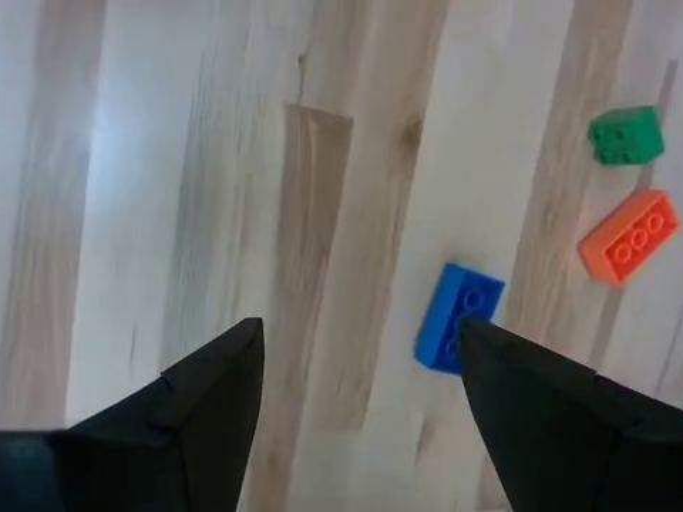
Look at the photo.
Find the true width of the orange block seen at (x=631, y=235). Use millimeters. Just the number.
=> 38
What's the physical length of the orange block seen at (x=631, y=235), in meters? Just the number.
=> 0.072
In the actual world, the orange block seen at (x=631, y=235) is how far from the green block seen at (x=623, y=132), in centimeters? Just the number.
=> 6.9
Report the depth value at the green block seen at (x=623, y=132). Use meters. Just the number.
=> 0.281
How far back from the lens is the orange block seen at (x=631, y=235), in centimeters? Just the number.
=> 30.5
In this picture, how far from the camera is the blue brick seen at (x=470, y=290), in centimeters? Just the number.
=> 27.4
